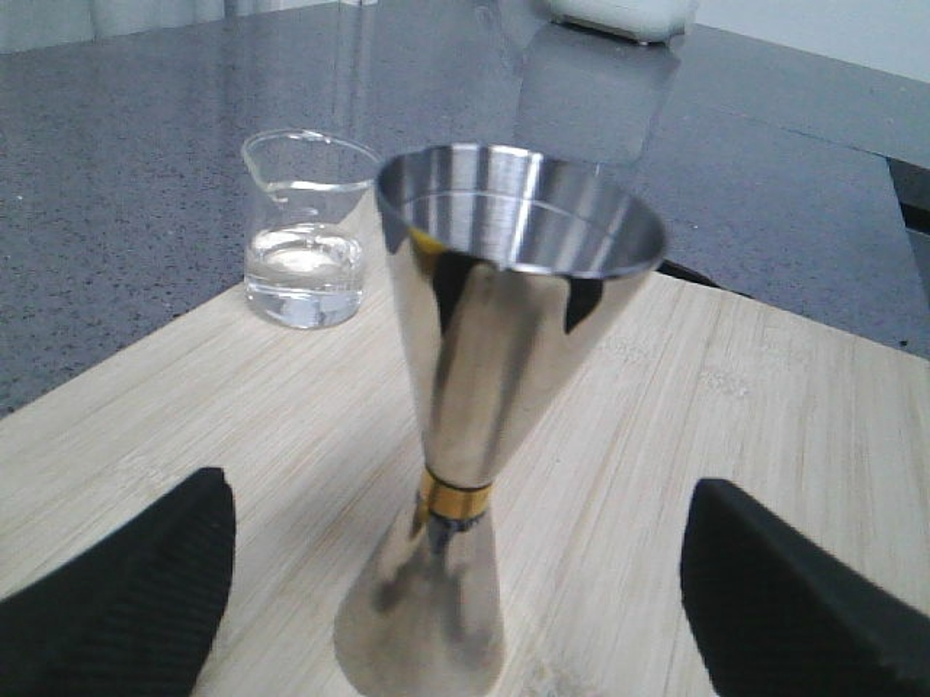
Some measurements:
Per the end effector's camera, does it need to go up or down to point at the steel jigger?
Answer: up
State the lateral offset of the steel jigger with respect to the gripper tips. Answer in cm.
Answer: 1 to the right
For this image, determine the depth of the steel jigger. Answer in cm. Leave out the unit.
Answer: 13
